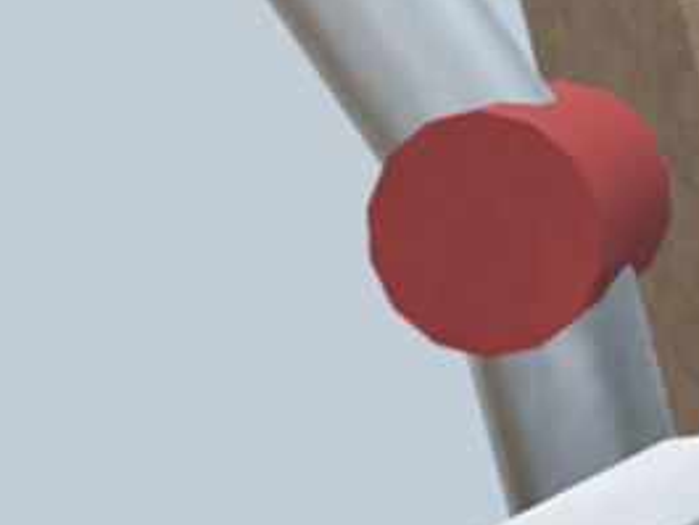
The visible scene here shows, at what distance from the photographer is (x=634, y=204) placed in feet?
1.997

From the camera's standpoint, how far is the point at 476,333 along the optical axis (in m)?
0.598

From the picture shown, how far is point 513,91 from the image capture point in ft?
1.989

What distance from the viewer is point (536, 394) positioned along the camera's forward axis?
23.83 inches

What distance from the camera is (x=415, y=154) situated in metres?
0.596

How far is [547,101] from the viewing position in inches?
24.13
